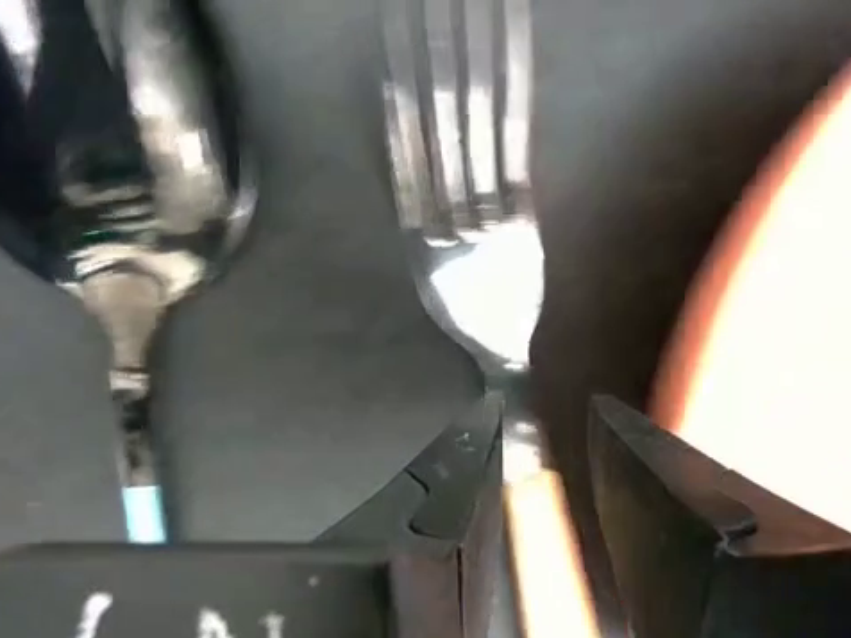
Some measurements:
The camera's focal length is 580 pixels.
**Does nudging the spoon at 101,177 toward the right edge of the picture mean closing in on the fork at 454,124 sideways?**
yes

**Reading across the image the way English is read, which one comes later, the spoon at 101,177 or the handle at 553,597?**
the handle

**If a printer prints this photo starting from its bottom edge, which of the fork at 454,124 or the handle at 553,597 gets printed first?**
the handle

